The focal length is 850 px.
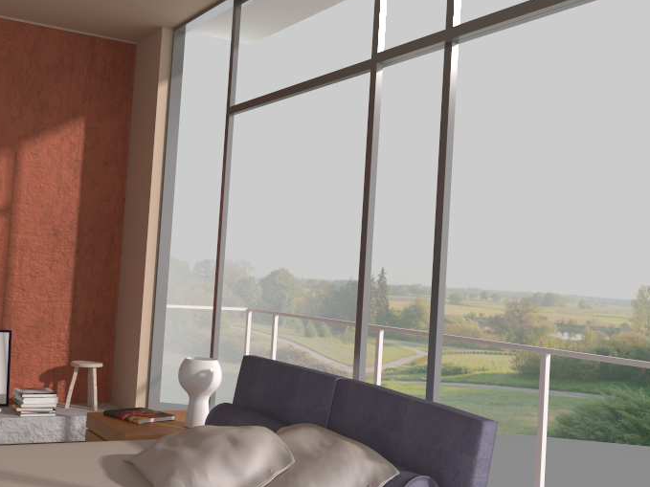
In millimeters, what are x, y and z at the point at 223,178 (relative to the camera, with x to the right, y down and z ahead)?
(-659, -422, 5483)

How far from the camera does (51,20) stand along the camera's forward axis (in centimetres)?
630

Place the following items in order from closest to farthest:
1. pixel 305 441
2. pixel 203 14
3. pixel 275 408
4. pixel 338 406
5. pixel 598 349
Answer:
pixel 305 441
pixel 338 406
pixel 275 408
pixel 203 14
pixel 598 349

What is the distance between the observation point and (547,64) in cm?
2261

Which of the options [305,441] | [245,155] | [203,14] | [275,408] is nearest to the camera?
[305,441]

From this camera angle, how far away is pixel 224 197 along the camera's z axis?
547 cm

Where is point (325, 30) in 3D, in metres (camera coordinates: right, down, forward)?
(0.02, -5.91, 23.47)

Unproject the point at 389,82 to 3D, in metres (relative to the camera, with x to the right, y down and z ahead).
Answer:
(1.74, -4.38, 23.15)

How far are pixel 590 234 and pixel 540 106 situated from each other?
360 centimetres

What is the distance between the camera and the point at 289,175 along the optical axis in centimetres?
2339

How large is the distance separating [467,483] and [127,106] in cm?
495

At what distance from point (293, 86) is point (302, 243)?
18.5 meters

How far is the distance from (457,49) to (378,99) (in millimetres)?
518

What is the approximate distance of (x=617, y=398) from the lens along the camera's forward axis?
21.9m

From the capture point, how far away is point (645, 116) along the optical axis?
72.8 feet

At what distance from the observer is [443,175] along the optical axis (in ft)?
11.8

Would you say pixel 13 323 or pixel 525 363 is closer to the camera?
pixel 13 323

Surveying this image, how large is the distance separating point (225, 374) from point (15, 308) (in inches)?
684

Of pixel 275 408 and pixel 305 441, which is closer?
pixel 305 441

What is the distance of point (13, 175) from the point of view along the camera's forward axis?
6280 millimetres

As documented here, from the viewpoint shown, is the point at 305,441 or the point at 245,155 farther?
the point at 245,155

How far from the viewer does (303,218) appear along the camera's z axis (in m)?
23.3

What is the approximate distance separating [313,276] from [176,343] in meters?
4.29
